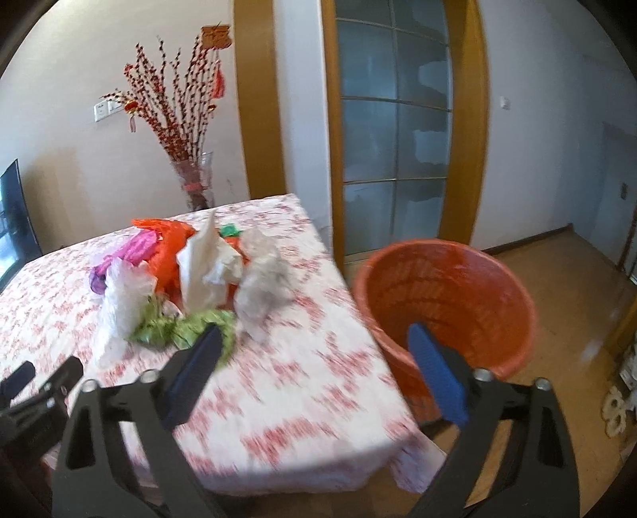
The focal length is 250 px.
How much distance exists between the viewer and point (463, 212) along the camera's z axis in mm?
1441

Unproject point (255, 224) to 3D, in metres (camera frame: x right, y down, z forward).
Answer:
(-0.125, -0.073, 0.484)

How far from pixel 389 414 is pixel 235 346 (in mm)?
161

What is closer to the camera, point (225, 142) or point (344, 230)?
point (225, 142)

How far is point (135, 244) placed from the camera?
0.908ft

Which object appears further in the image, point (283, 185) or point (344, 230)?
point (344, 230)

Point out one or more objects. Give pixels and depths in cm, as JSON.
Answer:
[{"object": "orange waste basket", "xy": [445, 299], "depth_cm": 43.4}]

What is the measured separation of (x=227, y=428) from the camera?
0.504 feet

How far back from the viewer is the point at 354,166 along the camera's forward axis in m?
1.36

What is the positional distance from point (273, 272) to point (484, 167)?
1559 mm

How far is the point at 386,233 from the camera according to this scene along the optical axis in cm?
166.6

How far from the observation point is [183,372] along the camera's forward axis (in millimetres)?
69

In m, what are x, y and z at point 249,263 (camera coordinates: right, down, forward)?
(-0.077, 0.004, 0.274)

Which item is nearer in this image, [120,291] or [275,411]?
[275,411]

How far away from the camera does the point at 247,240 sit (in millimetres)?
312

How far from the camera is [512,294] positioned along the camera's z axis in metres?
0.30

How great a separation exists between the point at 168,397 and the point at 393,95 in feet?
5.17

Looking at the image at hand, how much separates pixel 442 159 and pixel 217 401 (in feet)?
5.92
